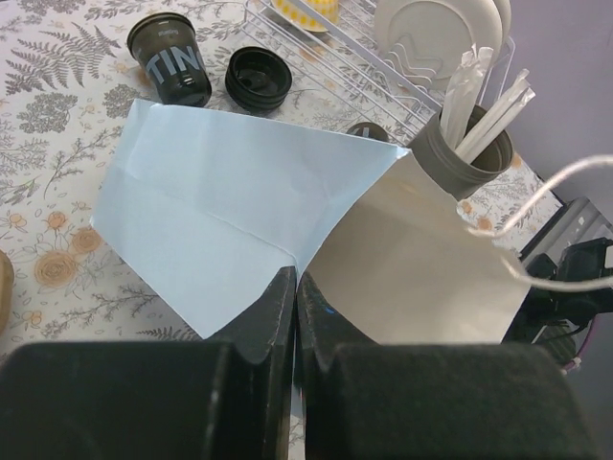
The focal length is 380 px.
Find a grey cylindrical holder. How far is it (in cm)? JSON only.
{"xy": [458, 177], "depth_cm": 43.6}
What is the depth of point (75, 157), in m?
0.441
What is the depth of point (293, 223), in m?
0.153
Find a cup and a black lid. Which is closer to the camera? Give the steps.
Cup: pixel (163, 43), depth ≈ 45.0 cm
Black lid: pixel (259, 77), depth ≈ 53.3 cm
Comparison: 45.0 < 53.3
Answer: cup
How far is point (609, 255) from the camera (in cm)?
44.0
